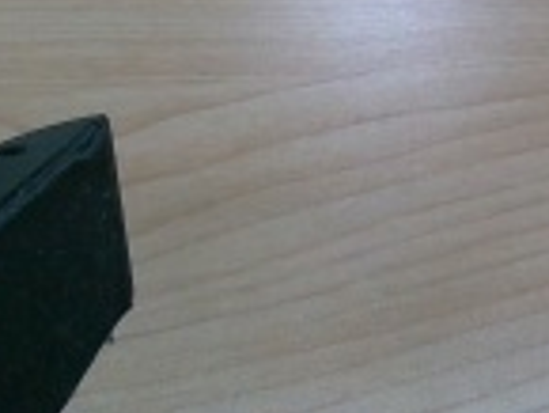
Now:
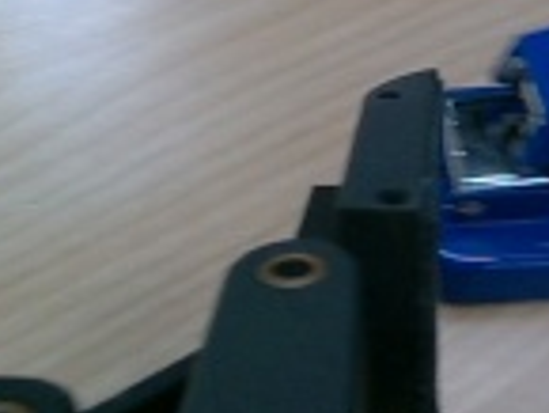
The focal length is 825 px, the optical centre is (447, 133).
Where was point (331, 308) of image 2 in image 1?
on the gripper
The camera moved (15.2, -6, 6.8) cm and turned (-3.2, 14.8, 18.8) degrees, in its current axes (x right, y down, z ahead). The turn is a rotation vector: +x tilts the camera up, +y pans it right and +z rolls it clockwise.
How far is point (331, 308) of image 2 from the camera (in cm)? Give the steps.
Match in image 1: it moves with the camera, so can't triangulate
Depth ≈ 6.8 cm
